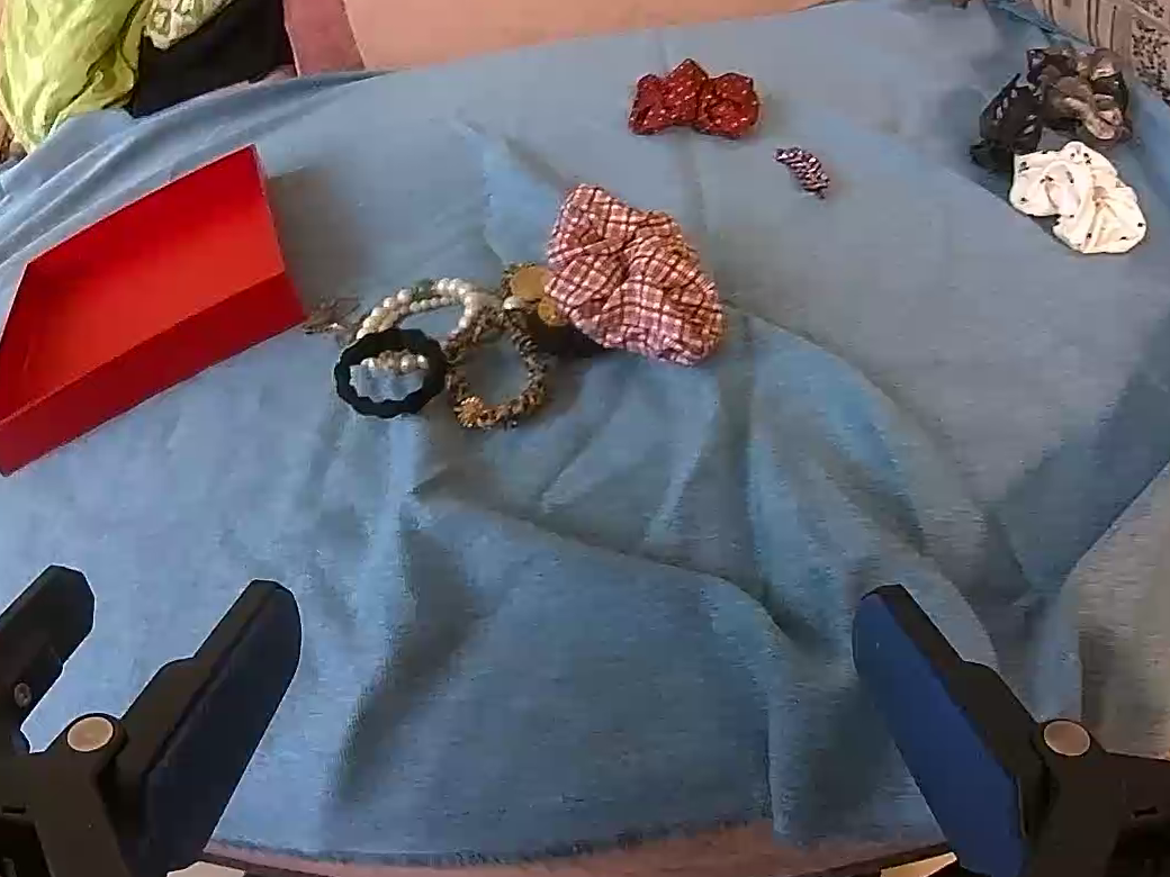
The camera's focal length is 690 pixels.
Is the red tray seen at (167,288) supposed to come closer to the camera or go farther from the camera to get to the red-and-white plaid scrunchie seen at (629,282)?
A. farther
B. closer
B
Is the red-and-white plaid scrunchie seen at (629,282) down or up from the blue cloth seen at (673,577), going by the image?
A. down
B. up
B
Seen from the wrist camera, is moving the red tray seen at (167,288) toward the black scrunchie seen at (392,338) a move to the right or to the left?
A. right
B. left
A
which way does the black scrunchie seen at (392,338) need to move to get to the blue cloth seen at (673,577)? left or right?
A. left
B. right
B
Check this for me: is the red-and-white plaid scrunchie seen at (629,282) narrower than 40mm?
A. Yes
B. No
B
